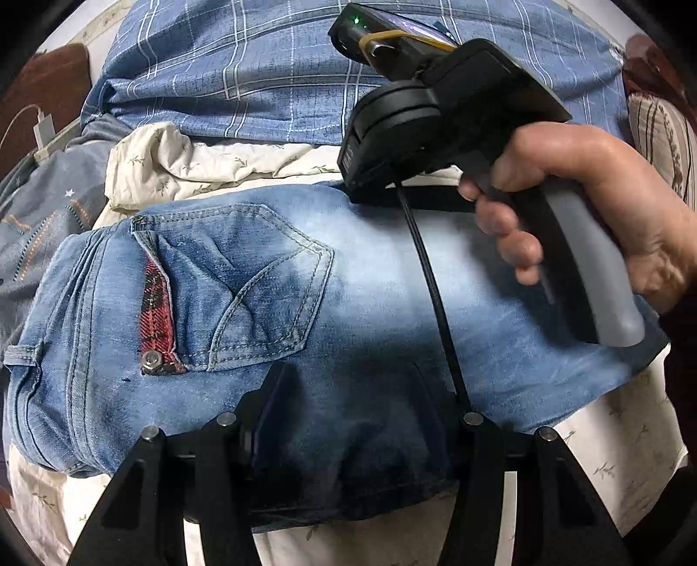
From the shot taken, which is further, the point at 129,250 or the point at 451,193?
the point at 451,193

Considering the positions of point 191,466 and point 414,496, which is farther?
point 414,496

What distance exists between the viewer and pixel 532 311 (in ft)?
0.450

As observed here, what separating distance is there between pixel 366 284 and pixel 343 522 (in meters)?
0.121

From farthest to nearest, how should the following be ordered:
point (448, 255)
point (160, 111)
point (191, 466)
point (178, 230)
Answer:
point (160, 111)
point (448, 255)
point (178, 230)
point (191, 466)

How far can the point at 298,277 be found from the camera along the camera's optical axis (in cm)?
14.2

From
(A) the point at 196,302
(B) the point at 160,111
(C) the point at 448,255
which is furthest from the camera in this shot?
(B) the point at 160,111

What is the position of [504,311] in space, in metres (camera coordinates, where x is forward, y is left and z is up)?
(0.140, -0.093, -0.007)

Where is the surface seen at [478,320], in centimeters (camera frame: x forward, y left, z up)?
(13.8, -7.4, -1.2)

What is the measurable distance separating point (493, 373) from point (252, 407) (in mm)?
113

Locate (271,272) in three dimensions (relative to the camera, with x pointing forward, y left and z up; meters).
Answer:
(0.140, 0.041, 0.014)

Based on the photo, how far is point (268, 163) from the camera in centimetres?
26.8

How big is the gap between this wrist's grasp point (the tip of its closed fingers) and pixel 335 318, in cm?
2.6

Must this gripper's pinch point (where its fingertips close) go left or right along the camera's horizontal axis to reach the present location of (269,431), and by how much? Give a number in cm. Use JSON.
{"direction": "left", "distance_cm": 2.6}

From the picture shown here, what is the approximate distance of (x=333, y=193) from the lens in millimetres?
182

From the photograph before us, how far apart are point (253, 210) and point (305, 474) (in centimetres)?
15.5

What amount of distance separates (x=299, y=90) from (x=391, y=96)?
286 millimetres

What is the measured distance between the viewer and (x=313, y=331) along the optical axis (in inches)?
5.07

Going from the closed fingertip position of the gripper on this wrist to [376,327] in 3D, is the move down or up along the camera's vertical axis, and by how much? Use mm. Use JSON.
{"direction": "up", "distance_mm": 20}

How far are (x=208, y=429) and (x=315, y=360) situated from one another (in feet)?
0.201

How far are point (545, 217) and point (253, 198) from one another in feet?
0.573

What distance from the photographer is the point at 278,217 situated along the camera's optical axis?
0.538 ft

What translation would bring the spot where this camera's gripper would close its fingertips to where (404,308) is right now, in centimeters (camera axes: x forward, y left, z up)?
(1.1, -3.1, 3.0)

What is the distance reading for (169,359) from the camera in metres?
0.092

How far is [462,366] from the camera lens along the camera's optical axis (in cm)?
12.2

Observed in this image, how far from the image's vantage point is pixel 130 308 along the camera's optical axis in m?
0.098

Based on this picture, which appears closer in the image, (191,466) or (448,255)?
(191,466)
